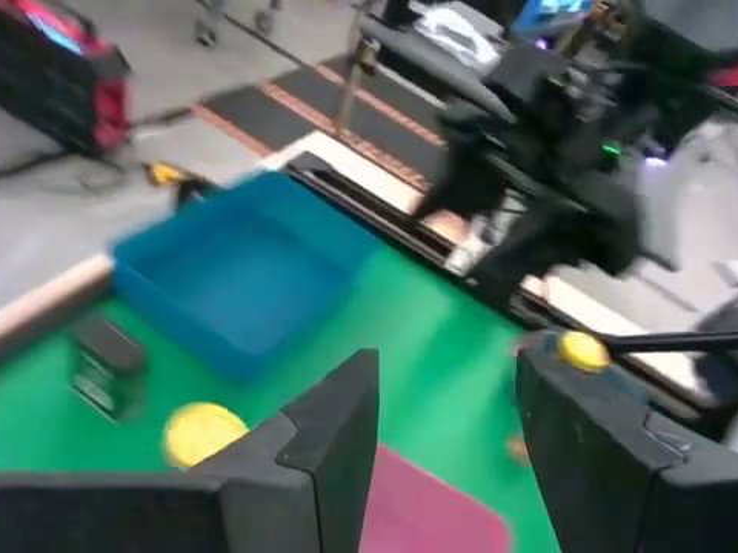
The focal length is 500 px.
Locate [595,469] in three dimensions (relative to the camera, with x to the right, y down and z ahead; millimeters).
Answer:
(32, 27, 68)

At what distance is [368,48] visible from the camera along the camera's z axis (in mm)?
1055

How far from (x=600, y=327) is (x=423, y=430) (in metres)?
0.398

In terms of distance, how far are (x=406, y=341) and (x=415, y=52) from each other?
2.087 feet

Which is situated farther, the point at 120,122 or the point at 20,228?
the point at 120,122

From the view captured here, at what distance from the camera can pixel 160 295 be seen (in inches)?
18.76

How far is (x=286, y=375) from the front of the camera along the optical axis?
534 mm

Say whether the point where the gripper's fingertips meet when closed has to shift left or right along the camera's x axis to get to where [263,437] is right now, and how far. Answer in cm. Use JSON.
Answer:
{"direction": "left", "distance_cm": 3.2}

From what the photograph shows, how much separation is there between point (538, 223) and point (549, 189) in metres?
0.021

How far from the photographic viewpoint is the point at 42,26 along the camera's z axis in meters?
1.685

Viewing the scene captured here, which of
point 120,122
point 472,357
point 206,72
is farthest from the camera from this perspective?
point 206,72

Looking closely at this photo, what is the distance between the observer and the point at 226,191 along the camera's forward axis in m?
0.608

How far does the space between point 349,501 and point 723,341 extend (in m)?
0.705

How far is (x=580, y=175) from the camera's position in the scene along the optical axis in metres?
0.284

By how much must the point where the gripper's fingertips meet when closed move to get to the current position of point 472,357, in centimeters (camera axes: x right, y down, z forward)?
(11.9, 8.6, 53.9)

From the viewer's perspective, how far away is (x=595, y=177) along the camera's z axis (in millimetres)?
279

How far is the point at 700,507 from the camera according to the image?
46 millimetres

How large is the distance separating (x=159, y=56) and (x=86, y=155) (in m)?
0.988

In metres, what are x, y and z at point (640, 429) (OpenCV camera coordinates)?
(0.037, 0.021, 0.065)

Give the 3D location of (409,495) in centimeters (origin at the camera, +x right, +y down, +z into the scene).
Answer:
(3.7, 19.9, 44.7)

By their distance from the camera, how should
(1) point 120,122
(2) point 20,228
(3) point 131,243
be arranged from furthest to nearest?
(1) point 120,122 > (2) point 20,228 > (3) point 131,243

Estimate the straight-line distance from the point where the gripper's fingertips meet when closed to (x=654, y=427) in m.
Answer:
0.048

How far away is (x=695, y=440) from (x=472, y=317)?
2.133 ft

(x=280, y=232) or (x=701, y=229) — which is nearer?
(x=280, y=232)

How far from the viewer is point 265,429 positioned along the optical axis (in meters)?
0.069

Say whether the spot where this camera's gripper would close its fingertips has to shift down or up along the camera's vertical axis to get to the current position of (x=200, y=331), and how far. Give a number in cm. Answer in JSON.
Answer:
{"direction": "down", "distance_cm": 3.1}

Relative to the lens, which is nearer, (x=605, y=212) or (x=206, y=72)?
(x=605, y=212)
